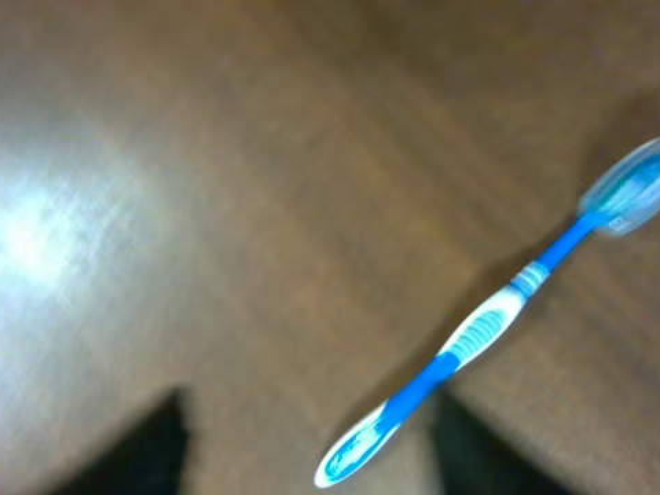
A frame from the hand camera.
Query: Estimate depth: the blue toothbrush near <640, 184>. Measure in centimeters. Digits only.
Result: 15.2
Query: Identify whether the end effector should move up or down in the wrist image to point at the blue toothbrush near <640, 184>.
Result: up
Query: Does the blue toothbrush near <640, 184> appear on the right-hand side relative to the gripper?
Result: Yes.
